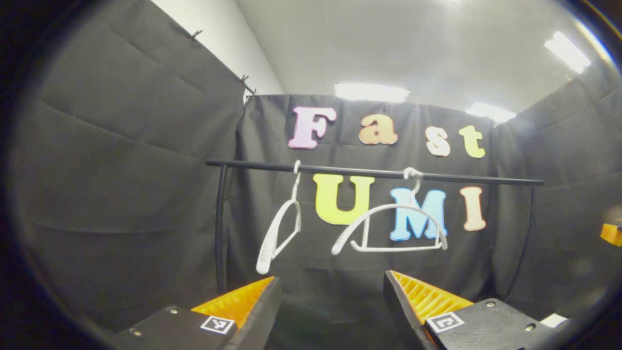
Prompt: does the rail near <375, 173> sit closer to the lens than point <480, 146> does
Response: yep

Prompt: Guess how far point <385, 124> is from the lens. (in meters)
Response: 1.196 m

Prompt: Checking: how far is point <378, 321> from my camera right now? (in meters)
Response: 0.751 m

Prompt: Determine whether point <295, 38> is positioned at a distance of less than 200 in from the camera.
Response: yep

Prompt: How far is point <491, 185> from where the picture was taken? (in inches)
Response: 36.3 in

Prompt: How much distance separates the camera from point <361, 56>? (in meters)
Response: 2.246 m

